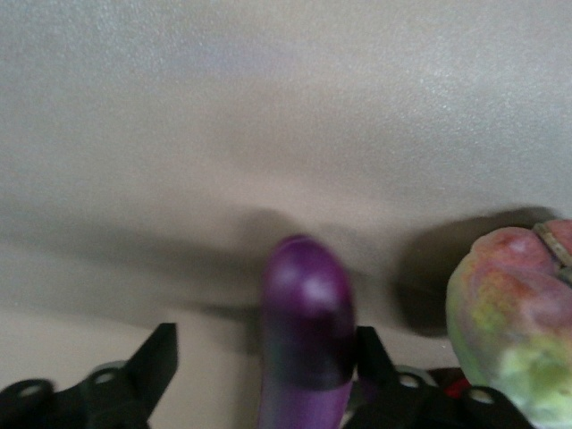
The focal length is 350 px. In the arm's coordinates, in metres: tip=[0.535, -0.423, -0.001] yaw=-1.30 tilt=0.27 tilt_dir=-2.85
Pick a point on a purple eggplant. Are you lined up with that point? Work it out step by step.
Purple eggplant: pixel (308, 323)
Where the gripper would land: (267, 349)
Gap right in the image ≈ 0.018 m
Gap up in the image ≈ 0.038 m
Image right, in the arm's axes = (cos(yaw), sin(yaw)) = (cos(-1.30), sin(-1.30)) = (0.267, -0.964)
Image up, in the arm's axes = (-sin(yaw), cos(yaw)) = (0.964, 0.267)
Move = gap right × image right + gap up × image up = 0.018 × (0.267, -0.964) + 0.038 × (0.964, 0.267) = (0.041, -0.007) m
New position = tip + move = (0.535, -0.423) + (0.041, -0.007) = (0.576, -0.430) m
Distance to move = √(0.041² + (-0.007)²) = 0.042 m
Lined up (within 0.02 m)? 0.042 ≥ 0.02, so no
